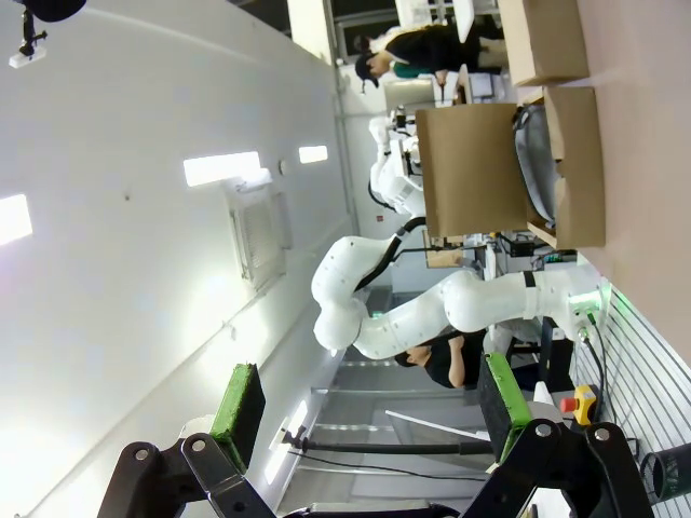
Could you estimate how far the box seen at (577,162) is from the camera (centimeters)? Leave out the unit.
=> 50.1
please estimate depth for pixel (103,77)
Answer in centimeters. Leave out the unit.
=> 157.4
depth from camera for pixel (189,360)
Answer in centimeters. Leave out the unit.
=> 227.2
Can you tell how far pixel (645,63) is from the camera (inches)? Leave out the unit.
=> 11.7
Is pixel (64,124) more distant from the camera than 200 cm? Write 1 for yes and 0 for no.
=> 0
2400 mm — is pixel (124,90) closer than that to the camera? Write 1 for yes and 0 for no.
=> 1
